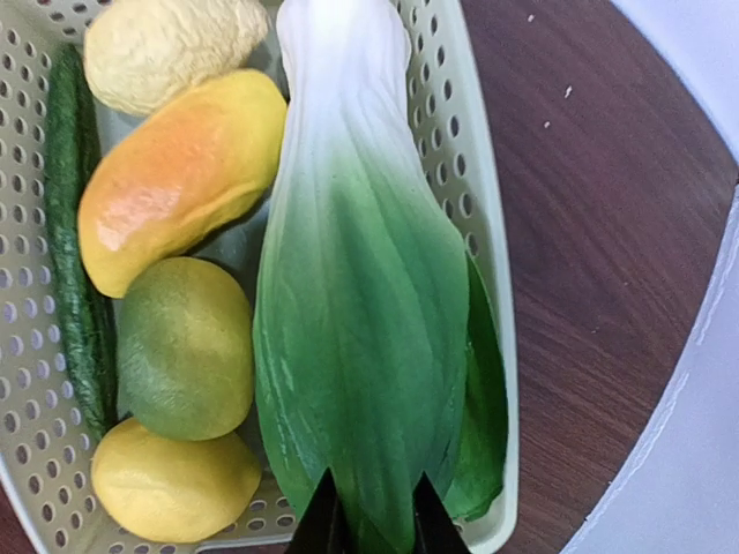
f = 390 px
How much distance separates the camera from the bumpy lemon at (173,46)?
Roughly 12.1cm

I want to know how far the dark green cucumber at (74,242) is from the bok choy at (358,289).
Roughly 14.9cm

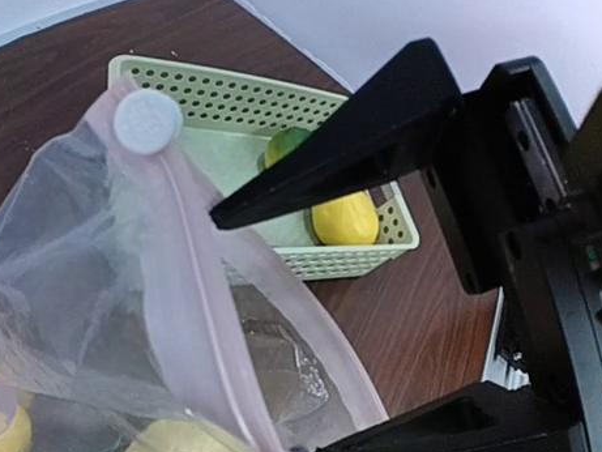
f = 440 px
How much distance separates the camera from pixel (363,162)?
Roughly 14.2cm

I want to know how far pixel (363,162) is from pixel (213,41).
Roughly 53.2cm

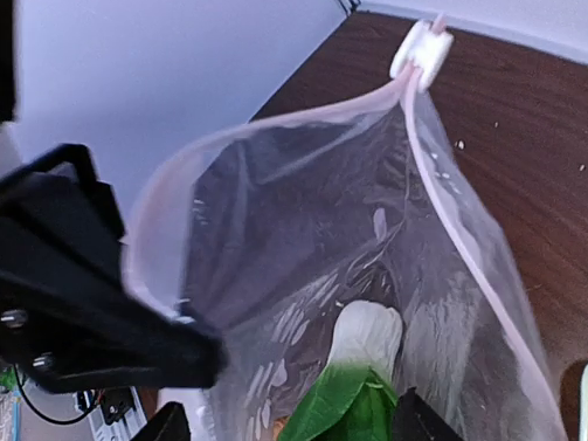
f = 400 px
How much distance separates the camera from pixel (561,70)?
Roughly 37.0cm

I want to know how far pixel (33,214) is from pixel (561,70).
Roughly 50.7cm

